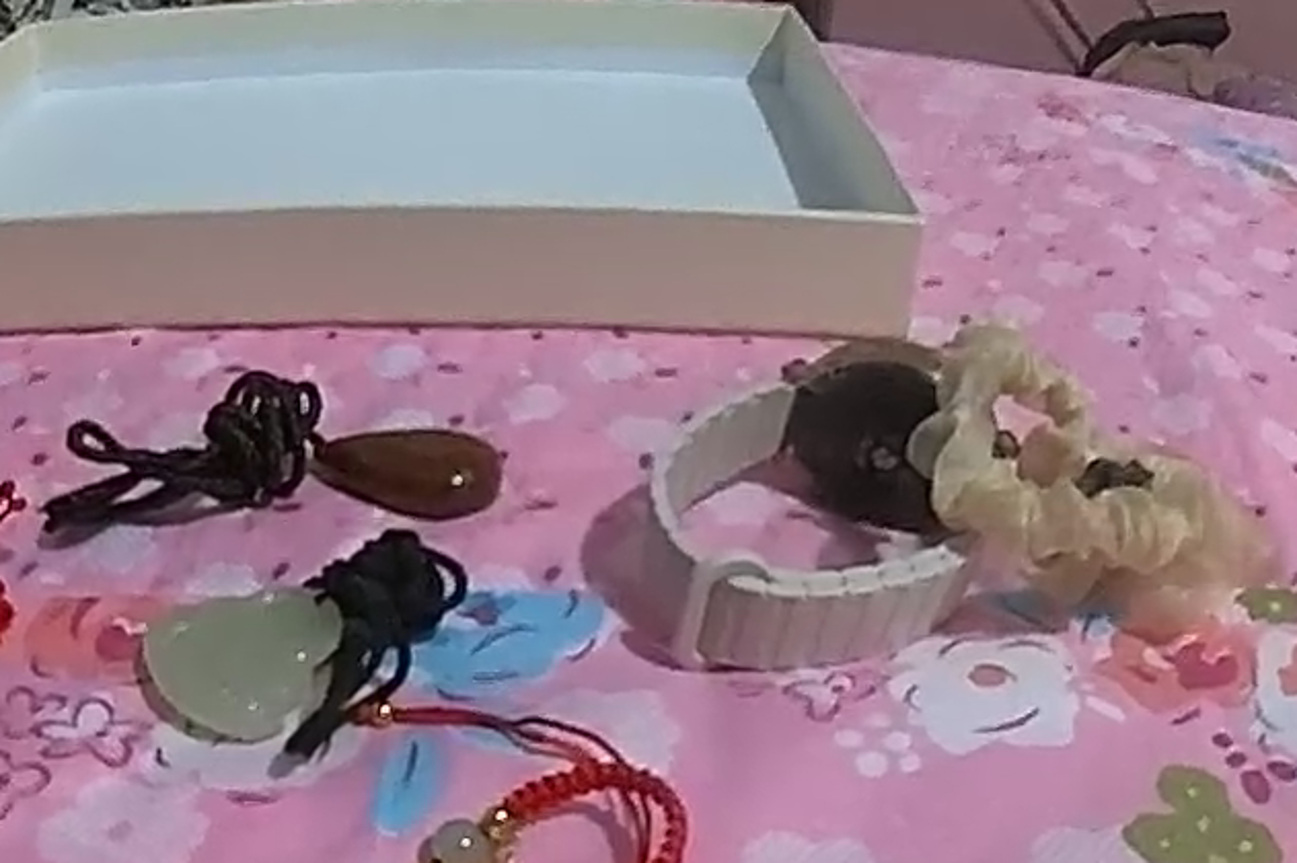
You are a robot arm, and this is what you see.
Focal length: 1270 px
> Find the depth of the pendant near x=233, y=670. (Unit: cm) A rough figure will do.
21 cm
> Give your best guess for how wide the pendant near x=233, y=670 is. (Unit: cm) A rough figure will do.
3 cm
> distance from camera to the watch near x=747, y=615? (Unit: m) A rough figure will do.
0.21 m
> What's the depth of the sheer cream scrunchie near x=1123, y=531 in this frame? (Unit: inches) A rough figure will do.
9 in
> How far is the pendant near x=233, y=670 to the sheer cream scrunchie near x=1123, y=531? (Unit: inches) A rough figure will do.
6 in
